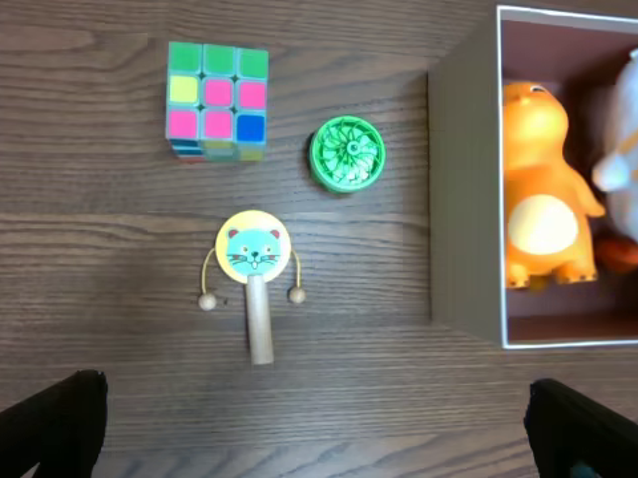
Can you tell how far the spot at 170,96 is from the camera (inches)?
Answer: Depth: 9.6 inches.
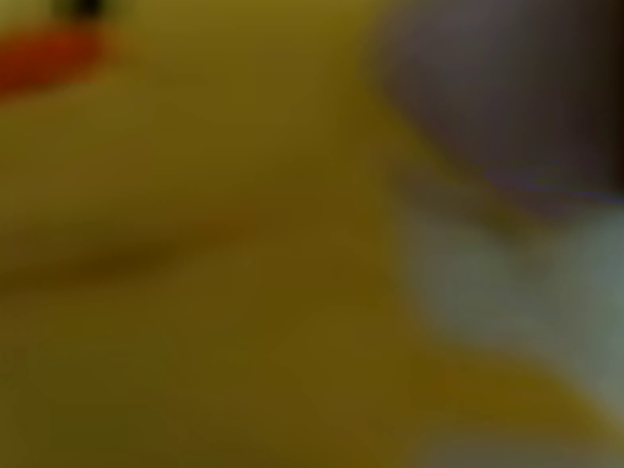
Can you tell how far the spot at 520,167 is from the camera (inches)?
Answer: Depth: 6.3 inches.
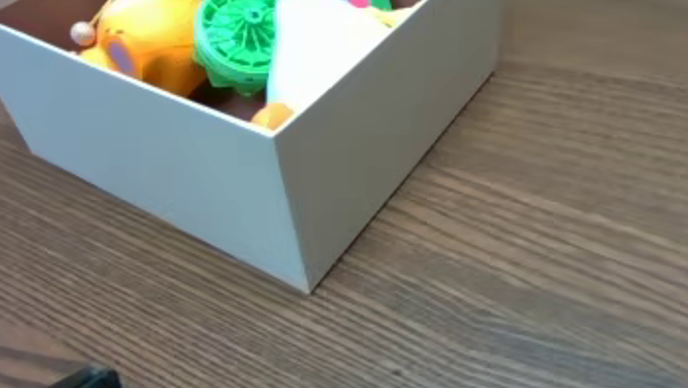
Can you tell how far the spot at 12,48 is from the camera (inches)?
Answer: Depth: 11.4 inches.
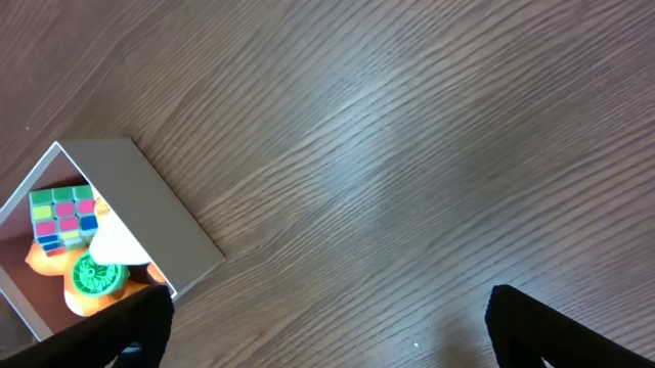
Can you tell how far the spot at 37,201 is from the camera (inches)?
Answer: Depth: 14.1 inches.
